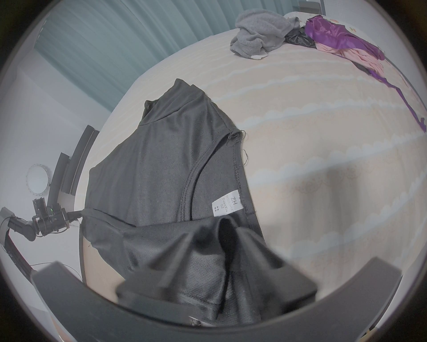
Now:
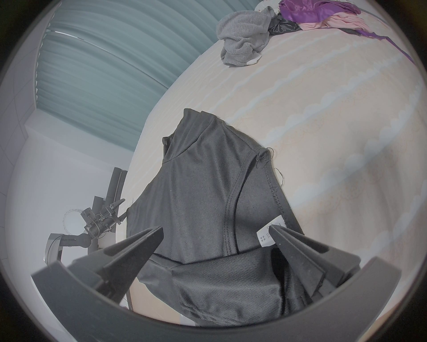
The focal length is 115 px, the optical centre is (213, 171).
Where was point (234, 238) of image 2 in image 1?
[190, 205]
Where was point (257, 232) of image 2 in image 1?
[213, 203]
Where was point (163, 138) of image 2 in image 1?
[146, 101]
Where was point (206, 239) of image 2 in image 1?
[163, 203]
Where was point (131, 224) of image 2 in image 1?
[92, 185]
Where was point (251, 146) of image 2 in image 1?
[227, 125]
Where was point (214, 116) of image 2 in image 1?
[202, 92]
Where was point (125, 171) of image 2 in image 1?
[97, 131]
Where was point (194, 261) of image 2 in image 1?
[148, 225]
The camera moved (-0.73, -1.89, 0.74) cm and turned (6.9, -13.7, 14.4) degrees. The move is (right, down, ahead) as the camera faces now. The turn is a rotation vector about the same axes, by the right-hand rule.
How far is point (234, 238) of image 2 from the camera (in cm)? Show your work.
Same point in image 1: (190, 205)
Lens distortion: too large to triangulate
Estimated depth ≈ 11.5 cm
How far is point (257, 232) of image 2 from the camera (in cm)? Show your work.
Same point in image 1: (213, 203)
Lens distortion: too large to triangulate
Estimated depth ≈ 10.2 cm
